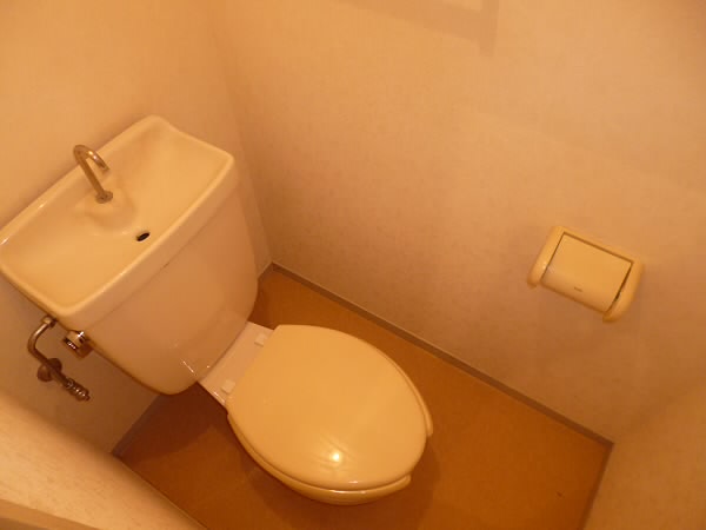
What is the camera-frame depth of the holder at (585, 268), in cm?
92.9
